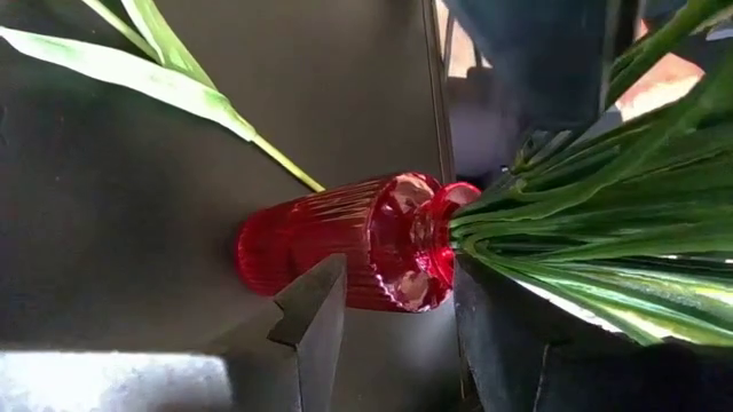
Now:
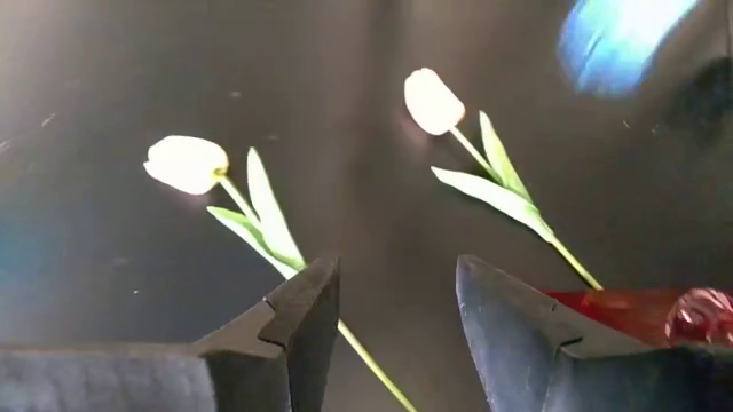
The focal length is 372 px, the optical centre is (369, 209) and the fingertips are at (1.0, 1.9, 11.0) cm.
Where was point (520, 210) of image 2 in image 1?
[197, 99]
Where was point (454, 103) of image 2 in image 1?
out of view
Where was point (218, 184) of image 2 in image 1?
out of view
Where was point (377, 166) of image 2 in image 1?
out of view
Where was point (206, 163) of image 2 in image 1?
out of view
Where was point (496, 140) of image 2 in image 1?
out of view
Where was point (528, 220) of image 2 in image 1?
[214, 113]
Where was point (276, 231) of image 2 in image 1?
out of view
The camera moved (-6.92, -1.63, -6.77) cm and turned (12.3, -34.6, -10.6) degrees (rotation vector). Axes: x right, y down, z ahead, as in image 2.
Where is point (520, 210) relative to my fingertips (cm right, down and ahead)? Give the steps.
In image 1: (197, 99)
Lens distortion: small
Without the rotation = (197, 99) rotated by (-12.3, 34.6, 10.6) degrees = (448, 182)
Disparity in x = 448 − 520 = -72 px
Pixels from centre = 448 − 369 = 79 px
Depth = (focal length × move right − pixels from centre × move ahead) ÷ disparity = (372 × (-6.92) − 79 × (-6.77)) ÷ (-72) = (-2574.24 − (-534.83)) ÷ (-72) = -2039.41 ÷ (-72) = 28.3 cm
Right of the camera = (x − centre x) × depth ÷ focal length = (520 − 369) × 28.3 ÷ 372 = 11.5 cm
Down from the camera = (y − centre y) × depth ÷ focal length = (210 − 209) × 28.3 ÷ 372 = 0.1 cm
From the fingertips = (right, down, depth) − fingertips = (11.5, 0.1, 28.3) − (1.0, 1.9, 11.0) = (10.5, -1.8, 17.3) cm
Between the fingers? no
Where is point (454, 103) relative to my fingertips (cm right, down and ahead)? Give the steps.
In image 1: out of view, so can't triangulate
Estimated depth ≈ 27.4 cm
Right of the camera = (x − centre x) × depth ÷ focal length = (454 − 369) × 27.4 ÷ 372 = 6.3 cm
Down from the camera = (y − centre y) × depth ÷ focal length = (103 − 209) × 27.4 ÷ 372 = -7.8 cm
From the fingertips = (right, down, depth) − fingertips = (6.3, -7.8, 27.4) − (1.0, 1.9, 11.0) = (5.3, -9.7, 16.4) cm
Between the fingers? no
